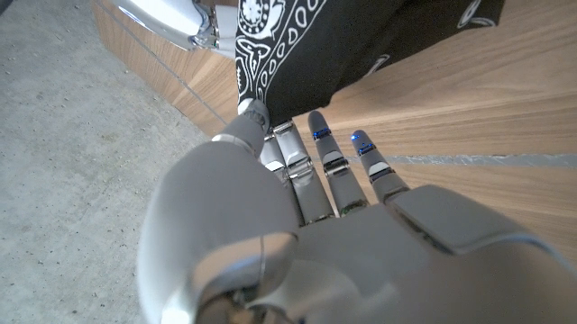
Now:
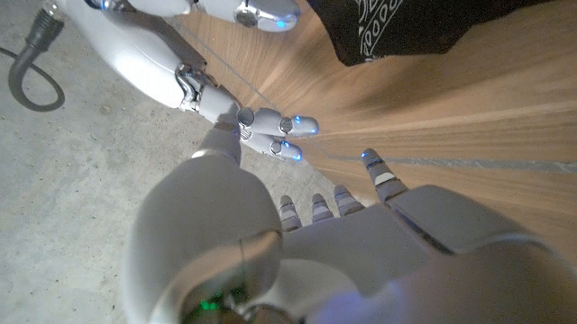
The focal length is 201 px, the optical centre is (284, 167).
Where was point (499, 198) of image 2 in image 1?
hidden
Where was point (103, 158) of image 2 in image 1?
out of view
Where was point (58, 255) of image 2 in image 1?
out of view
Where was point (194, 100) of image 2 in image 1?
moved
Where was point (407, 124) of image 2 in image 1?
hidden
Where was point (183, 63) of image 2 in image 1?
moved
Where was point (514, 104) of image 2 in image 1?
[383, 111]
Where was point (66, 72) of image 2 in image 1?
out of view
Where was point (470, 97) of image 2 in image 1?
[359, 104]
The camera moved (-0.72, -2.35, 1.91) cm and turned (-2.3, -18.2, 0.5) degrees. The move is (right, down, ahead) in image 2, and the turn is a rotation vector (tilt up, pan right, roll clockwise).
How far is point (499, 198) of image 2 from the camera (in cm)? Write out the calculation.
Same point in image 1: hidden, so can't triangulate
Estimated depth ≈ 28.2 cm
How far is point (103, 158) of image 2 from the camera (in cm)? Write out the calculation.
Same point in image 1: out of view, so can't triangulate
Estimated depth ≈ 57.1 cm
